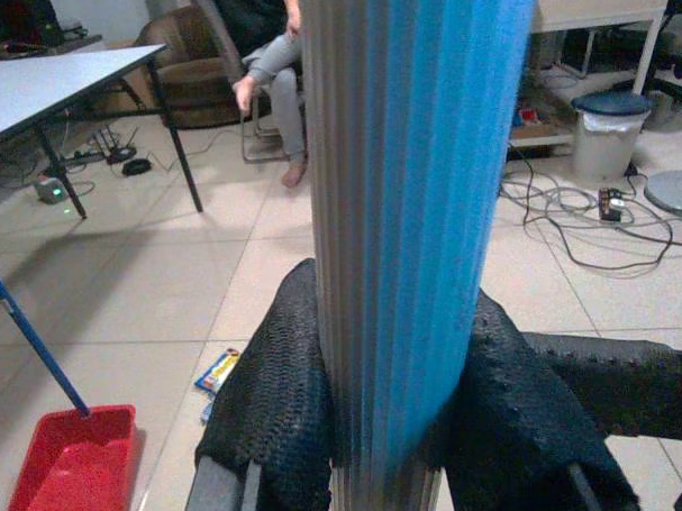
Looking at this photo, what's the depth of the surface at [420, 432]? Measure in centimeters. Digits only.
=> 6.6
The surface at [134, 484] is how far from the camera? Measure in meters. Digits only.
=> 0.987
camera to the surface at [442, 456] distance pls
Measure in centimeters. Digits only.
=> 7.0
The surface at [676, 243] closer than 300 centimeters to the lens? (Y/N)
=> Y
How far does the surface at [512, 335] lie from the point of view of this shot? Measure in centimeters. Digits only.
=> 6.9
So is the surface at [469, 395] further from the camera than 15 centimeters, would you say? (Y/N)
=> N
